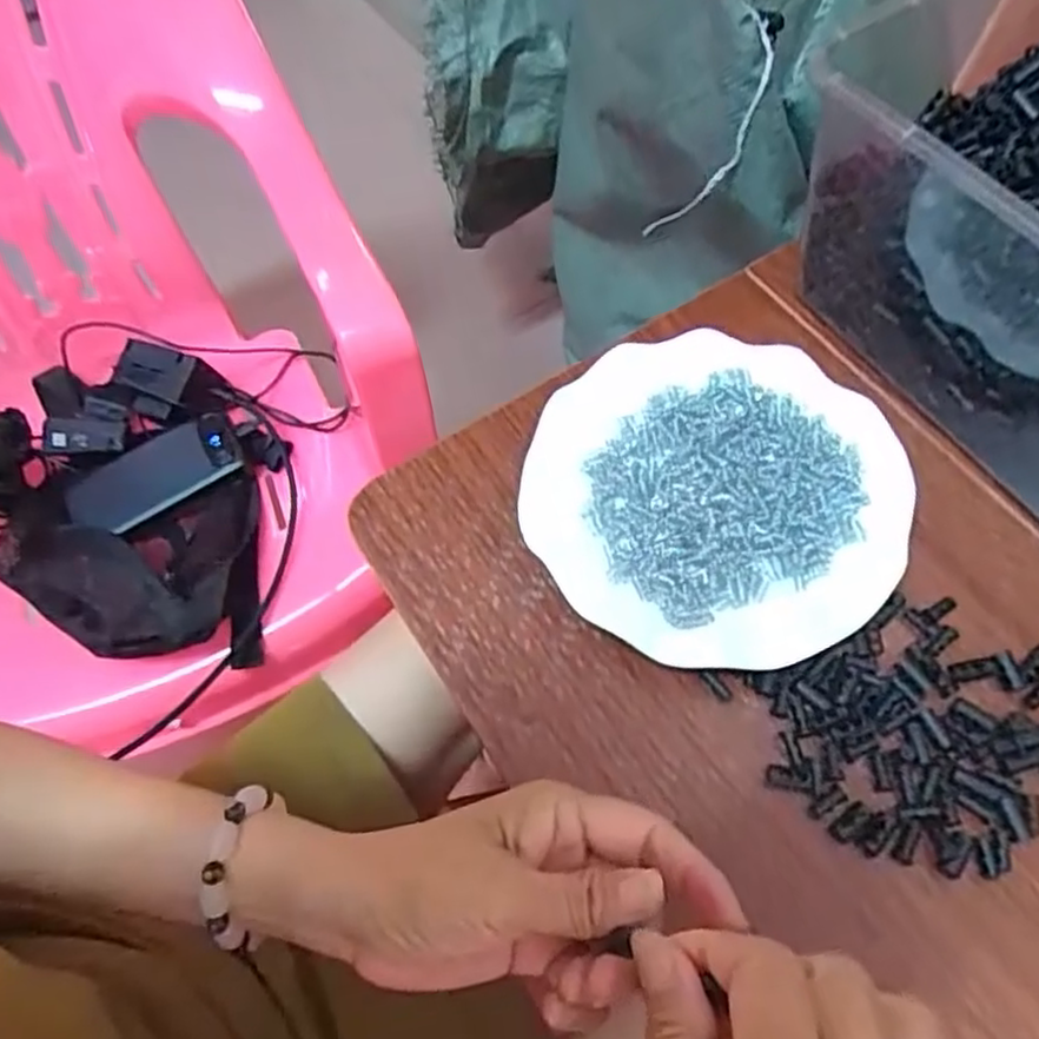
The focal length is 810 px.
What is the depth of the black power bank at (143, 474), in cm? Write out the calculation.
Edges: (71, 522), (234, 434)
Real size: about 16.2 cm
Size in pixels = sqrt((234 - 71)^2 + (522 - 434)^2) = 185 px
Depth = focal length * real size / size in pixels = 810 * 16.2 / 185 = 70.9 cm
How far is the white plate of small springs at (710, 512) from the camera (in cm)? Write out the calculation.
Edges: (517, 500), (916, 500)
Real size: about 20.3 cm
Size in pixels = 916 - 517 = 399 px
Depth = focal length * real size / size in pixels = 810 * 20.3 / 399 = 41.2 cm
